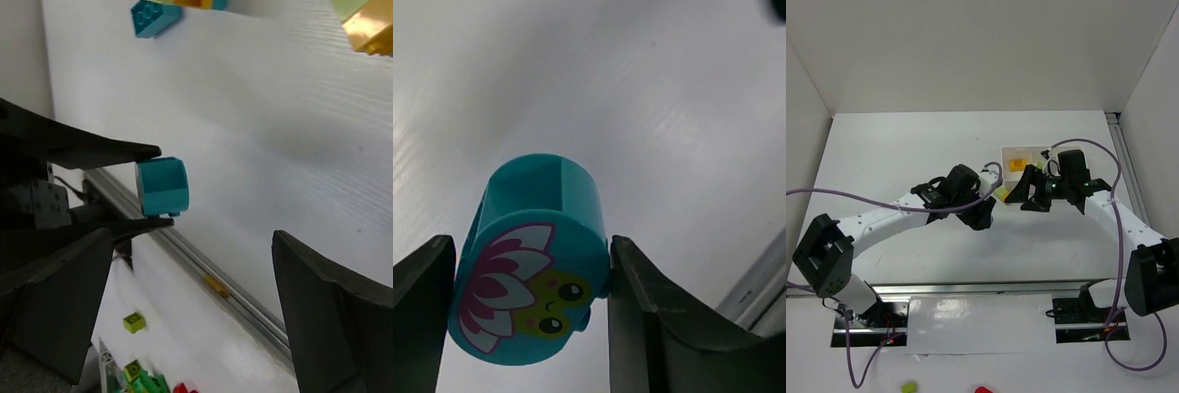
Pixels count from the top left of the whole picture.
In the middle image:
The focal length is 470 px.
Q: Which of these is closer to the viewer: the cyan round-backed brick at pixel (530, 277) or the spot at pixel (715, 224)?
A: the cyan round-backed brick at pixel (530, 277)
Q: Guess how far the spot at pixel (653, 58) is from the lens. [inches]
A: The camera is 9.9 in from the spot at pixel (653, 58).
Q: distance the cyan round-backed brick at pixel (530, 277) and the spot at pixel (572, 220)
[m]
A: Around 0.021 m, point to point.
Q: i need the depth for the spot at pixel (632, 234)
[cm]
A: Estimated at 26.7 cm.
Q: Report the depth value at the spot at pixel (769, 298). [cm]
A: Estimated at 30.2 cm.
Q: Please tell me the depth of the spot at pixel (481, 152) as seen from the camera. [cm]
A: I'd estimate 23.5 cm.
